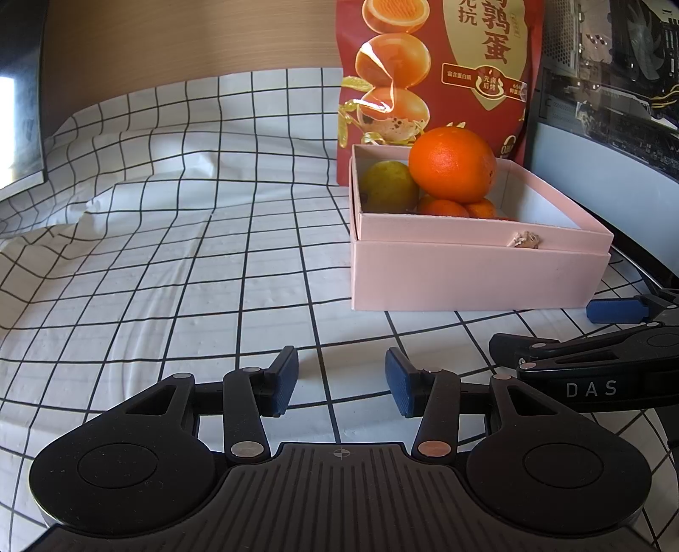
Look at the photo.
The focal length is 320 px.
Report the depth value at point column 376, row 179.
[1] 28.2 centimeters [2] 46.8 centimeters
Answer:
[1]
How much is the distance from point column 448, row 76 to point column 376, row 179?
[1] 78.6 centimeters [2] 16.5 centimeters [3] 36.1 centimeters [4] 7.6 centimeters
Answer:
[2]
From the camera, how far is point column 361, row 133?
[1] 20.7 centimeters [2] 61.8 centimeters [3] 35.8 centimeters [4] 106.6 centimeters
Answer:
[3]
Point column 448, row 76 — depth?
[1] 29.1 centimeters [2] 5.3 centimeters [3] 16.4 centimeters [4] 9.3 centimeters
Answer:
[1]
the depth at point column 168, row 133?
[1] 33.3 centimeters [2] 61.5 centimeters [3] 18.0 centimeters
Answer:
[1]
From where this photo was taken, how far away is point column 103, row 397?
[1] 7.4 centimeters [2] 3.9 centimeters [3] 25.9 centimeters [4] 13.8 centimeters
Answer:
[4]
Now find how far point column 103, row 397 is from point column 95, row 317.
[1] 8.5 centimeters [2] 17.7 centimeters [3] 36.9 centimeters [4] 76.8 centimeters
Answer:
[1]
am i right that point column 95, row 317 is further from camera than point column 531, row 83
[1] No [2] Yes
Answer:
[1]
